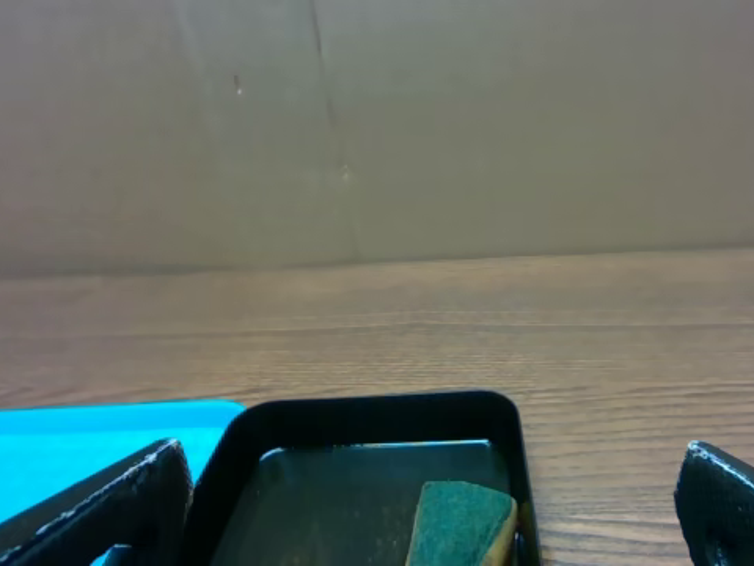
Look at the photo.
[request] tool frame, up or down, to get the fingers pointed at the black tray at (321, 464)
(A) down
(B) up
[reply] (A) down
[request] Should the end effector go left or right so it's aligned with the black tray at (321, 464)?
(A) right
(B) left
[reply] (B) left
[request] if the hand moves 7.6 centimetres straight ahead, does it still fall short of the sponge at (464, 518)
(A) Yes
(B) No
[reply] (A) Yes
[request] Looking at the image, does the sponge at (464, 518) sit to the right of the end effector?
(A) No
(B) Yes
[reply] (B) Yes
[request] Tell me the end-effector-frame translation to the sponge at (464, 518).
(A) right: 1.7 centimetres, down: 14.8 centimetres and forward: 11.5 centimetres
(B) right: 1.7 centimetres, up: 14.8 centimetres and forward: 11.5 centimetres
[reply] (A) right: 1.7 centimetres, down: 14.8 centimetres and forward: 11.5 centimetres
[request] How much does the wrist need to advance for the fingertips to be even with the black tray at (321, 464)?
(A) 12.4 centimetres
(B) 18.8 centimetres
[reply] (B) 18.8 centimetres
